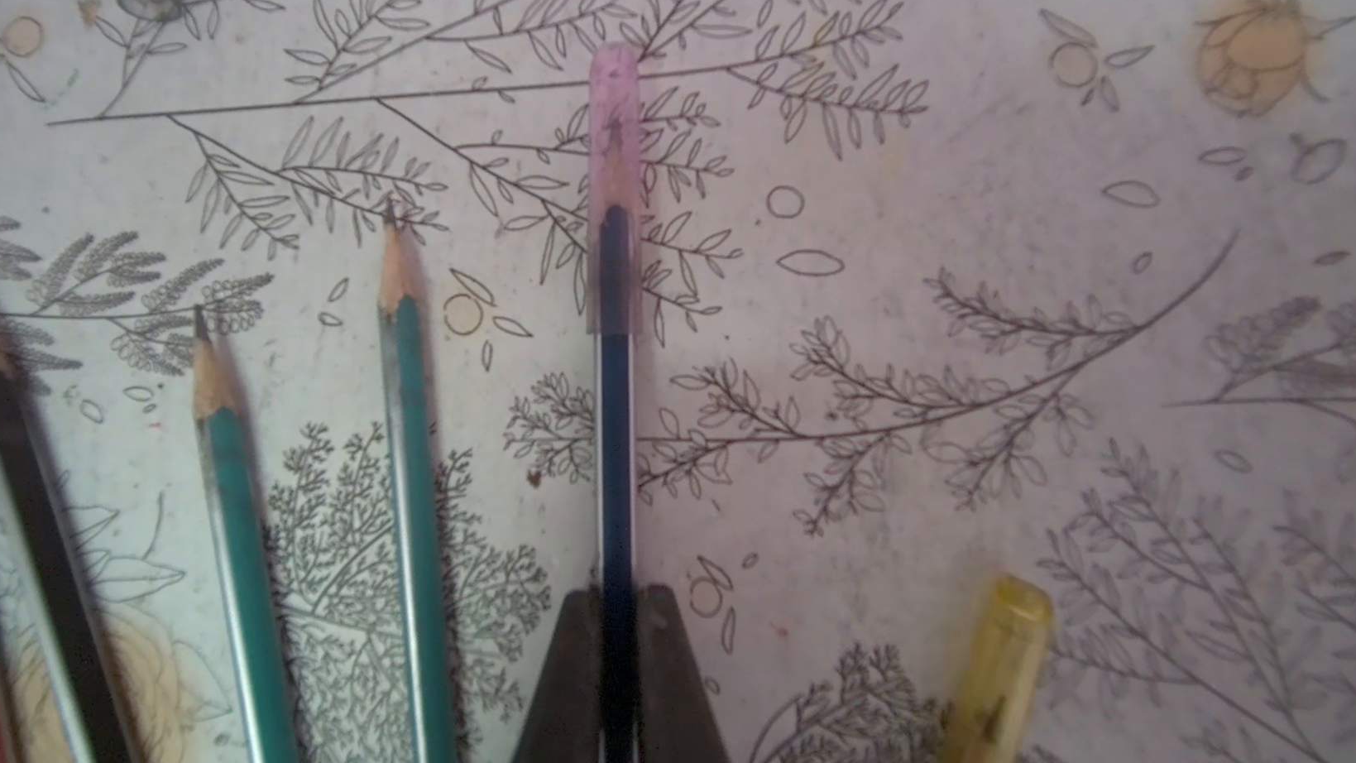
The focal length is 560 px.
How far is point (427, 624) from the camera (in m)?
0.098
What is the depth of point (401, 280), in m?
0.103
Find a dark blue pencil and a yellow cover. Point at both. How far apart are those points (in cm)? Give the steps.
Dark blue pencil: pixel (615, 442), depth ≈ 9.8 cm
Yellow cover: pixel (990, 693), depth ≈ 9.4 cm
Offset across the image ≈ 7.4 cm
Depth offset = 9.8 − 9.4 = 0.4 cm
Straight-line distance = √(offset across the image² + depth offset²) = √(7.4² + 0.4²) = 7.4 cm
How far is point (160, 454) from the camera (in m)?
0.107
